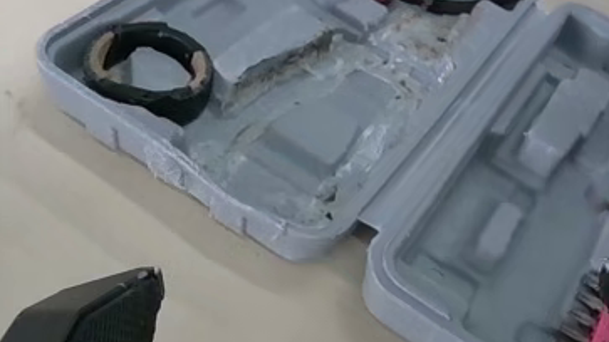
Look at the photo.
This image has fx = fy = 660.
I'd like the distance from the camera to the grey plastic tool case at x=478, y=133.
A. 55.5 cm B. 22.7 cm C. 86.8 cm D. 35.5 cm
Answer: B
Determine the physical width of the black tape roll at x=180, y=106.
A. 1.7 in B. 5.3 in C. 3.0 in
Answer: A
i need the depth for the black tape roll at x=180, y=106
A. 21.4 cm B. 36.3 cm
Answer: A
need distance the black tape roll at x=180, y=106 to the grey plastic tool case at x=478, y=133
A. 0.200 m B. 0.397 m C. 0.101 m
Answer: C
